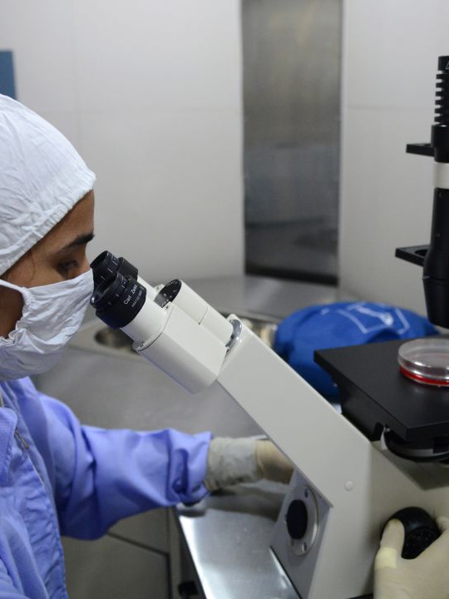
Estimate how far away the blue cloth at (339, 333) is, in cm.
148.2
